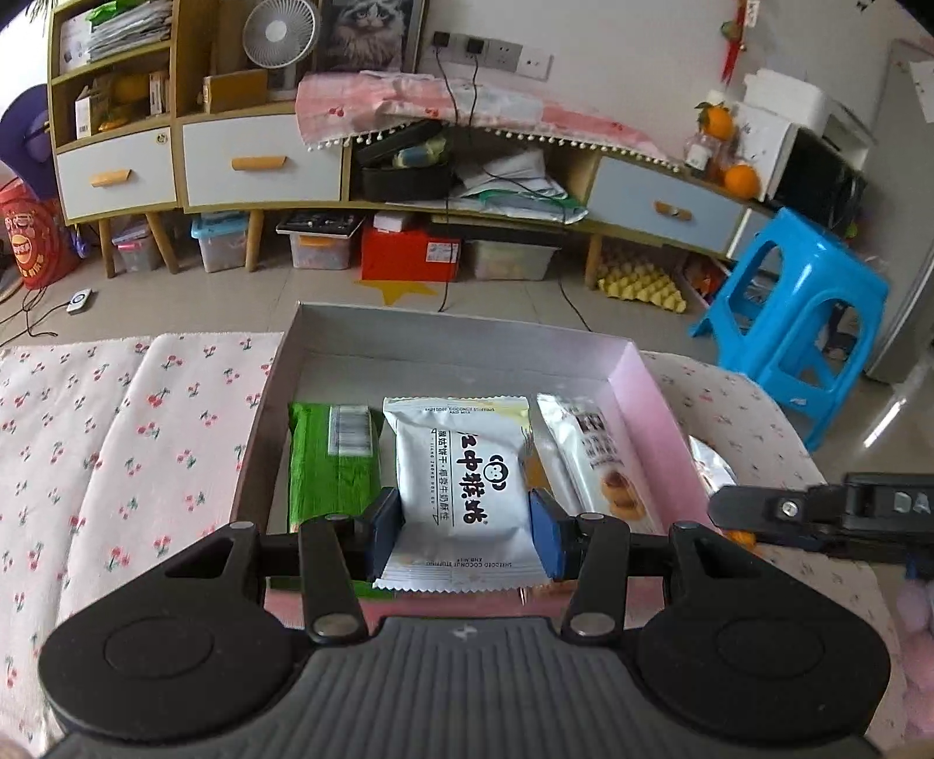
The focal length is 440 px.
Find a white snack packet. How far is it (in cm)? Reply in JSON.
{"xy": [464, 488], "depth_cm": 15.1}
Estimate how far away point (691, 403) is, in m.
0.35
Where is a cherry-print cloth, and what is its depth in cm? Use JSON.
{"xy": [116, 420], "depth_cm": 22.7}
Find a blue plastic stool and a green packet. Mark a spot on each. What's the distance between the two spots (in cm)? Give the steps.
Blue plastic stool: pixel (799, 316), depth ≈ 67.3 cm
Green packet: pixel (333, 462), depth ≈ 19.1 cm
Difference across the image ≈ 76.2 cm
Depth difference = 67.3 - 19.1 = 48.2 cm
Total distance = sqrt(difference across the image^2 + depth difference^2) = sqrt(76.2^2 + 48.2^2) = 90.2 cm
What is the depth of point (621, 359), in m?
0.33
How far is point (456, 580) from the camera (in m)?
0.14
